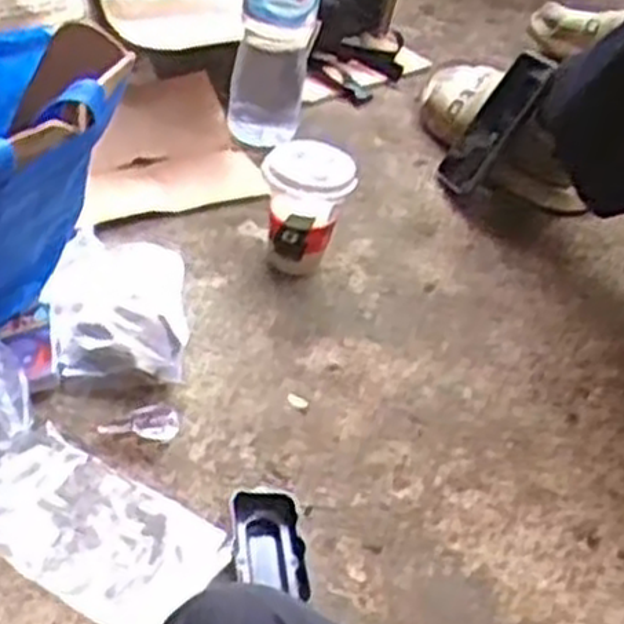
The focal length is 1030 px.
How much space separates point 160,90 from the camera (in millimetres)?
1167

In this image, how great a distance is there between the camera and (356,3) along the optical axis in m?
1.506

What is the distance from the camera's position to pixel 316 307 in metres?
1.006

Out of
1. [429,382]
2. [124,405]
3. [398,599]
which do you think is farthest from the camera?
[429,382]

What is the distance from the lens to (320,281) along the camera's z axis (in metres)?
1.036

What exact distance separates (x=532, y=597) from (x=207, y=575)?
247 mm

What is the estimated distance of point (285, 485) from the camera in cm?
83.2

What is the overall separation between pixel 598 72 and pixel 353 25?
504 mm

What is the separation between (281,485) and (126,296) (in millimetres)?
227

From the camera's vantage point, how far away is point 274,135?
1288 millimetres

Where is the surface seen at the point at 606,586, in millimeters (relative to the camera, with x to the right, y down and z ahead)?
(227, 212, 807)

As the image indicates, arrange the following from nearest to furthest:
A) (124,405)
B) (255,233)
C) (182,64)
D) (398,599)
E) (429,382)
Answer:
(398,599)
(124,405)
(429,382)
(255,233)
(182,64)

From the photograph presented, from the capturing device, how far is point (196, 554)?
0.768 meters

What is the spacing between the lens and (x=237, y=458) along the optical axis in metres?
0.849

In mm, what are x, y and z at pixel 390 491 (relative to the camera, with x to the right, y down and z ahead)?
(64, 147, 847)

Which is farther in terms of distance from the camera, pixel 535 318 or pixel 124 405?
pixel 535 318

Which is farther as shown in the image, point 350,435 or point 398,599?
point 350,435

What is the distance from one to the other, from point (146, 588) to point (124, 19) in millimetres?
723

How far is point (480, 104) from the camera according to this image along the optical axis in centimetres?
127.0

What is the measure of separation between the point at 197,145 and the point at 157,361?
1.290 ft

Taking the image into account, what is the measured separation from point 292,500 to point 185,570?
0.349ft

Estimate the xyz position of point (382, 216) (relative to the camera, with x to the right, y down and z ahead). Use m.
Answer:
(0.078, -0.106, 1.162)
